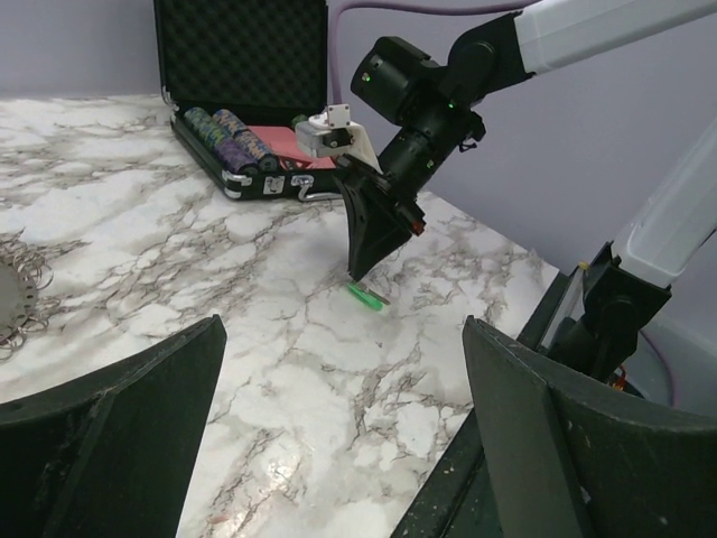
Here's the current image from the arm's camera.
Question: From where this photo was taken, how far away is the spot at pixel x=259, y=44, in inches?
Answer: Close to 28.5 in.

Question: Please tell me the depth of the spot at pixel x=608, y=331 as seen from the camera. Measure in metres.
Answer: Approximately 0.437 m.

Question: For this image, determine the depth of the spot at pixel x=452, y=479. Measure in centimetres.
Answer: 35.4 cm, roughly.

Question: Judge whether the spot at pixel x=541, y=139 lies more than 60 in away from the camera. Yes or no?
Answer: No

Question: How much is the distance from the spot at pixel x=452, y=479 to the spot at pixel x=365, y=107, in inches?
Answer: About 28.8 in apart.

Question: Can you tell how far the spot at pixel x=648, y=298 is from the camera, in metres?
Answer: Looks like 0.416 m.

